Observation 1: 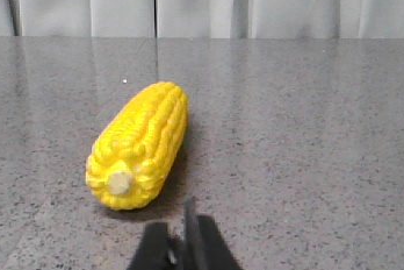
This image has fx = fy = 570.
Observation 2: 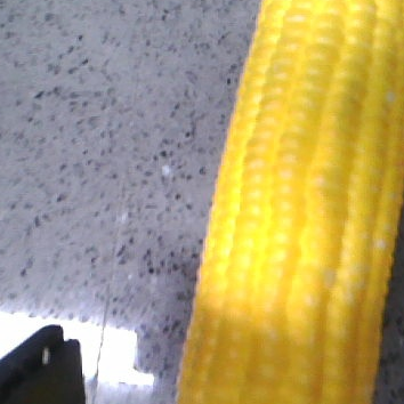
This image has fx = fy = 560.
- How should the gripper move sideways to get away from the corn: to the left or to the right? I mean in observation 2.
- left
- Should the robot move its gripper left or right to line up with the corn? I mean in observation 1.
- left
